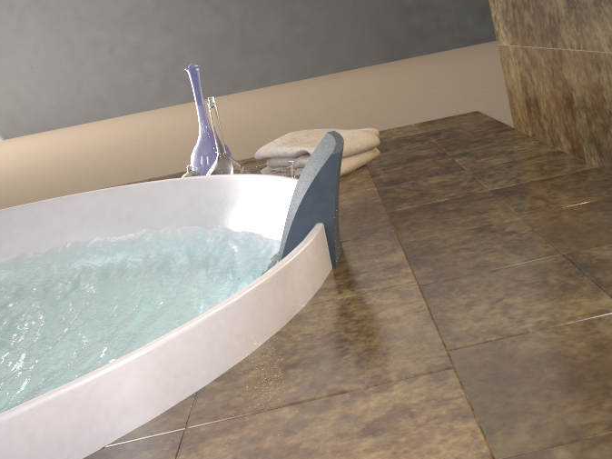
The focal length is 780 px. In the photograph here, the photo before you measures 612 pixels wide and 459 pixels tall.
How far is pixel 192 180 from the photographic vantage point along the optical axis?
2379mm

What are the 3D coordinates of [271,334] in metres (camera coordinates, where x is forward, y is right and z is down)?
(1.28, -0.05, 0.15)

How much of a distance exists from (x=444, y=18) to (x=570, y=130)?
721 centimetres

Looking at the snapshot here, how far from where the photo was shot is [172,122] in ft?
23.5

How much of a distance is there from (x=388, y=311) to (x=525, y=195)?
1072 mm

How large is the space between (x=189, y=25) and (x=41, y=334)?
815cm

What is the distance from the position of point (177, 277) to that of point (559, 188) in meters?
1.06

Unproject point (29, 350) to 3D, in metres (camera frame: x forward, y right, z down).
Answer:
(1.60, -0.51, 0.21)

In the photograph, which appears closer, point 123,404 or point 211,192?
point 123,404

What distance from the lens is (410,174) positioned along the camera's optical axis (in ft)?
9.16

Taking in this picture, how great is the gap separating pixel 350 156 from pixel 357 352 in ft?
4.39

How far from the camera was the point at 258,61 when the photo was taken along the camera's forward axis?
944 cm

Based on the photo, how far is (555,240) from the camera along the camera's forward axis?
179 cm

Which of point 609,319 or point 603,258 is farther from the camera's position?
point 603,258

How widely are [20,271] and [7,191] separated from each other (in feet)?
8.74

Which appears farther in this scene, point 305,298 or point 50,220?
point 50,220

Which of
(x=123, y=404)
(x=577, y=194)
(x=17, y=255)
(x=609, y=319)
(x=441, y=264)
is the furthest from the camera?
(x=17, y=255)

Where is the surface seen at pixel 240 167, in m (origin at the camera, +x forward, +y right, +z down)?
(2.42, -0.20, -0.18)

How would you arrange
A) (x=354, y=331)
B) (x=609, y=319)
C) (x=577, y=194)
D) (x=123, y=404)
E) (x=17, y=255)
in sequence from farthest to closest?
1. (x=17, y=255)
2. (x=577, y=194)
3. (x=609, y=319)
4. (x=354, y=331)
5. (x=123, y=404)

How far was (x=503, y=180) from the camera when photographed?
2426 mm

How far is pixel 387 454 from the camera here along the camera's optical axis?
35.1 inches

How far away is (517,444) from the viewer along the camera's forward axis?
1.09 metres

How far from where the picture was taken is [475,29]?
934cm
